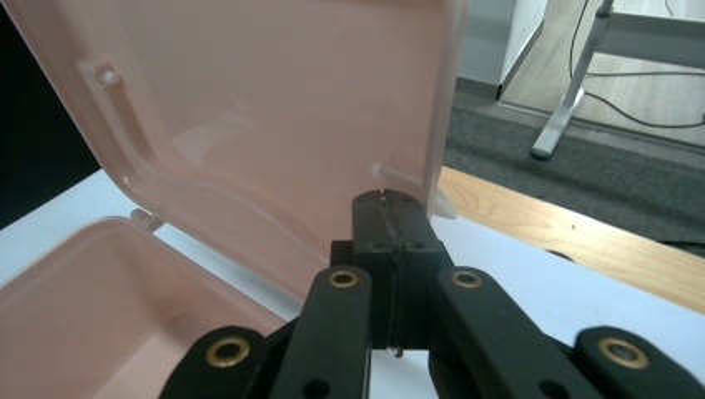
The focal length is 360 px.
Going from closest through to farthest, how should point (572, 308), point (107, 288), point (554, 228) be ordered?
point (107, 288)
point (572, 308)
point (554, 228)

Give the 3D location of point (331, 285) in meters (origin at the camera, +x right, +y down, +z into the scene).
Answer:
(-0.004, 0.016, 0.068)

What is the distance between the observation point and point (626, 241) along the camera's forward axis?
35.5 centimetres

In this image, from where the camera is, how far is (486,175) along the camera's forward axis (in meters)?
1.292

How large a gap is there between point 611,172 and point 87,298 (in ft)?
4.853

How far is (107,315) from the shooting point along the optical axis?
0.267m

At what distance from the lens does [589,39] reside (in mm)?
1285

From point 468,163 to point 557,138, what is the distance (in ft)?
1.135

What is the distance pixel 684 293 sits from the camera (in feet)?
1.028

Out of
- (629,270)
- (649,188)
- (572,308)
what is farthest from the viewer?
(649,188)

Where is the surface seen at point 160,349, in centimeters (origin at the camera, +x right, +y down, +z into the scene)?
(-16.0, 12.6, 30.0)

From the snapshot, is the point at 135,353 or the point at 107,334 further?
the point at 135,353

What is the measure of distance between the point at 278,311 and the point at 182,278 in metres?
0.095

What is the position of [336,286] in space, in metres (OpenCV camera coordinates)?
(-0.003, 0.016, 0.068)

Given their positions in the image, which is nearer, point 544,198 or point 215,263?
point 215,263

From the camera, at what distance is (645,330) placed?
277 millimetres

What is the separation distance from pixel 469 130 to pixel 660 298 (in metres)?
1.264

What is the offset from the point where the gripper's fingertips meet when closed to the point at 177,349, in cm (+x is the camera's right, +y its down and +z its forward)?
(-15.4, 11.9, 18.6)

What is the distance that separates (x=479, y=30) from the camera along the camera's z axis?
1.470m

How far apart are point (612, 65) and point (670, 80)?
0.234 meters

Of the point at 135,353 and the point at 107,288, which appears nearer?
the point at 107,288

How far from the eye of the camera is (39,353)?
23.5cm

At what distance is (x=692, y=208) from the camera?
43.90 inches

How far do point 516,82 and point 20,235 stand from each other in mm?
1812

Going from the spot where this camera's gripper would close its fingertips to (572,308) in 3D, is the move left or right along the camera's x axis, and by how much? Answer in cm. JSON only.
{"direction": "right", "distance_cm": 17.2}

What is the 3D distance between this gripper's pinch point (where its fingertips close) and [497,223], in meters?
0.310

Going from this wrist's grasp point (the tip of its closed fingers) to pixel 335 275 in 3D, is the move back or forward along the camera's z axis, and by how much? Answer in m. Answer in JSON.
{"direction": "back", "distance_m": 0.041}
